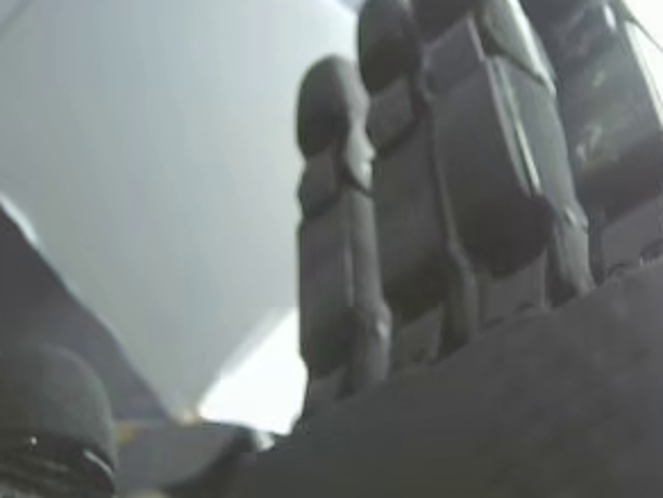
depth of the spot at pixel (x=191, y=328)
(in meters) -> 0.249
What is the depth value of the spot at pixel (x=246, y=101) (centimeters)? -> 25.7
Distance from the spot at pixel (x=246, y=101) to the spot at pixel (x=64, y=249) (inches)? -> 3.3
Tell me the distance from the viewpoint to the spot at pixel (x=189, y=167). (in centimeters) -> 26.0
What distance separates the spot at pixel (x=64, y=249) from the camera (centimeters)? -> 27.5
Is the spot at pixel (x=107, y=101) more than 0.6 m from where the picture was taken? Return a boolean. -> false
